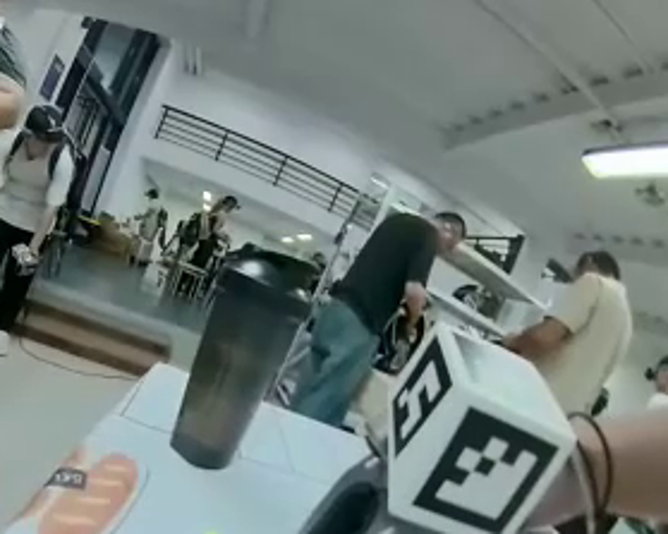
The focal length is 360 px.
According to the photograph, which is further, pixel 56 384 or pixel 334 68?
pixel 334 68

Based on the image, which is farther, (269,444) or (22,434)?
(22,434)

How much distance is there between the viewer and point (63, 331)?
2052 mm

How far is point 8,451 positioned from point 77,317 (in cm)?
151.2

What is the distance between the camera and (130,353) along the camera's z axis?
2.224 m

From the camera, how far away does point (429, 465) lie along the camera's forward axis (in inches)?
5.49

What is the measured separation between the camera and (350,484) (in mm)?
220

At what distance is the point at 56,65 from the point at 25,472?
3.881m

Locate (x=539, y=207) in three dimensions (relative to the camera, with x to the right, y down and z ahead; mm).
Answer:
(2199, -718, 3944)

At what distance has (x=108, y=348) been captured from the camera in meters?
2.149

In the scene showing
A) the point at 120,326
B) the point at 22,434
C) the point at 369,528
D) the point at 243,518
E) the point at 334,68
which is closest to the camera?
the point at 369,528

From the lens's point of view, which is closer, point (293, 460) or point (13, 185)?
point (293, 460)

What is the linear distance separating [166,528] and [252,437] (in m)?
0.220

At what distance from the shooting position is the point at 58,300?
232.6cm

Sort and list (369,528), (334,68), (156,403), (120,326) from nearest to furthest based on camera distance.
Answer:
(369,528), (156,403), (120,326), (334,68)

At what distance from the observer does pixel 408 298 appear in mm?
1743

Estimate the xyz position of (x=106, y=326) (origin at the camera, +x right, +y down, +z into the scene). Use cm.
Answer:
(-169.1, 37.3, 235.1)

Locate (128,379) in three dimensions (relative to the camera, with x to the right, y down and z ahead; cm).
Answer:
(-133.8, 68.7, 202.4)

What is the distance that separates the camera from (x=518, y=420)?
141 millimetres

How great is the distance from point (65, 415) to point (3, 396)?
0.342 metres

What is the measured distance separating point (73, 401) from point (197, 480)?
1.811 meters

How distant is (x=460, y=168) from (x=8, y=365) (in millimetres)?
4156

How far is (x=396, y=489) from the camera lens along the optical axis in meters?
0.143
